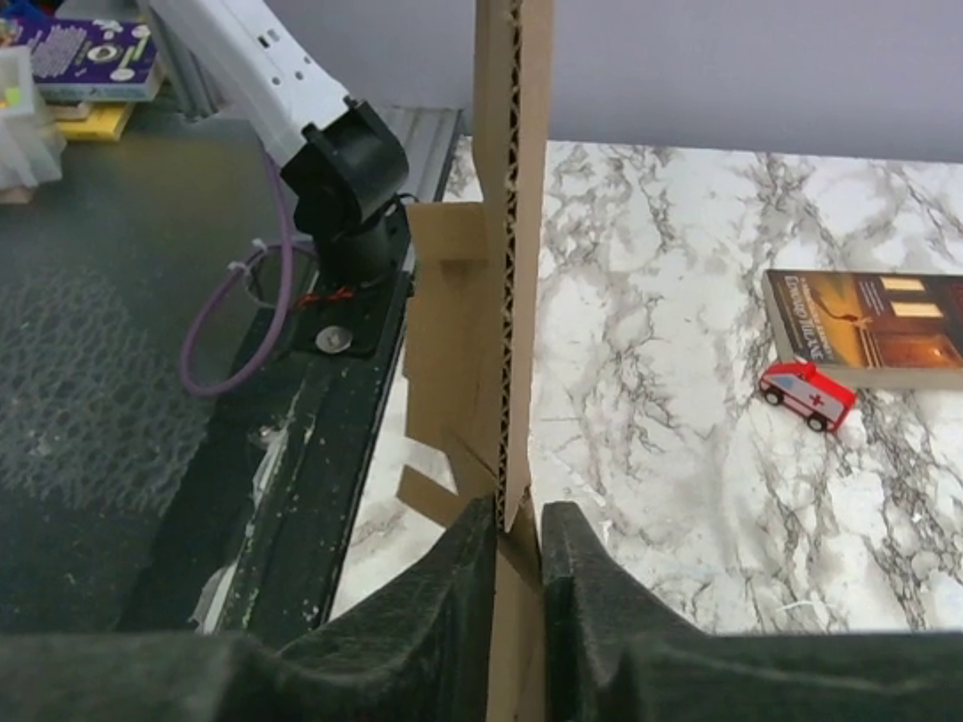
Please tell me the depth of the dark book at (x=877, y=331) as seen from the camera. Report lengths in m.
~0.58 m
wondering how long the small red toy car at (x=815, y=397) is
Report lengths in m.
~0.07 m
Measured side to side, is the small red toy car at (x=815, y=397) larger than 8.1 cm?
No
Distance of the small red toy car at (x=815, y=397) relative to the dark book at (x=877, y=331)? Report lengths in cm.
~11 cm
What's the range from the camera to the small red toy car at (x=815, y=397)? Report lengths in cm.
~52 cm
